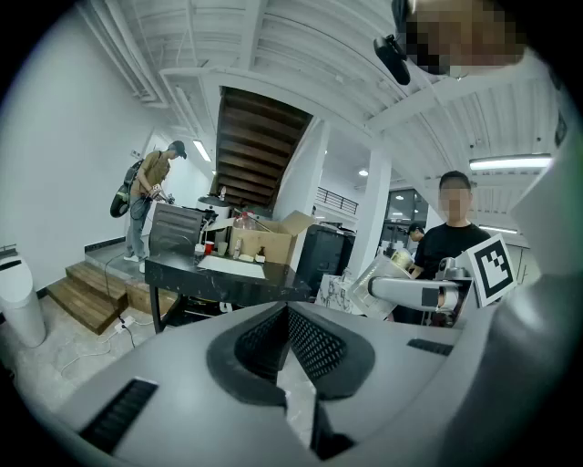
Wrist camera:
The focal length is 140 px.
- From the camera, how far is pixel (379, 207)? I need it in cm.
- Roughly 162.1 cm.
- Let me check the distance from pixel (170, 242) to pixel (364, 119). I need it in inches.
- Estimated: 108.4 in.
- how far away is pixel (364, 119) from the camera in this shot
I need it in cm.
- I'd say 142.6 cm.
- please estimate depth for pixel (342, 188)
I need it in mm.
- It's roughly 5545 mm from the lens.
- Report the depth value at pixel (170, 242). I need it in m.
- About 1.080 m from the camera.
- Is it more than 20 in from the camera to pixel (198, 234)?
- yes
